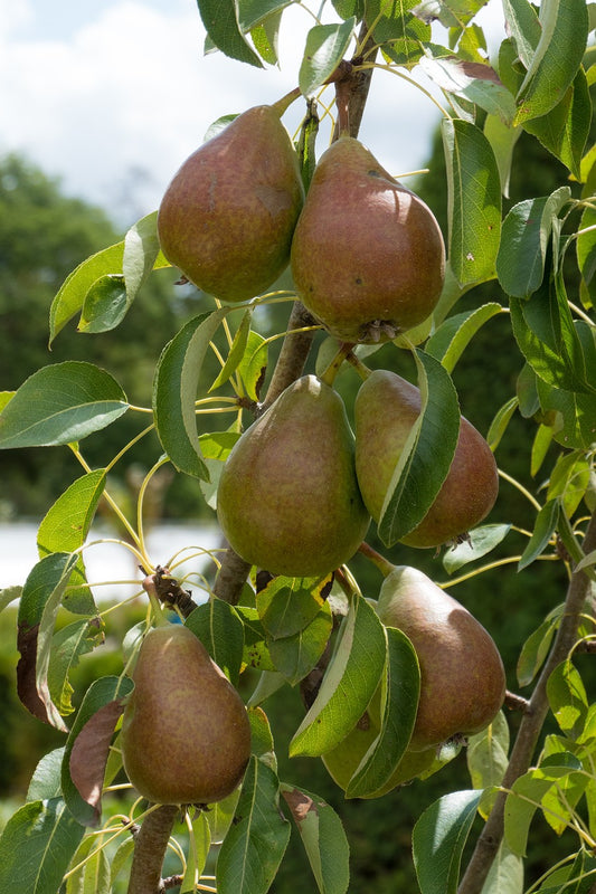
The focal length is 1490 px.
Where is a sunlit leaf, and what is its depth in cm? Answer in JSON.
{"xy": [423, 454], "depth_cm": 65.4}
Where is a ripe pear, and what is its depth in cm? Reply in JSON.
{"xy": [366, 248], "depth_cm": 64.7}
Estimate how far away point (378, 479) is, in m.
0.676
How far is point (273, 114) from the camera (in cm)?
70.2
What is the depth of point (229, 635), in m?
0.773
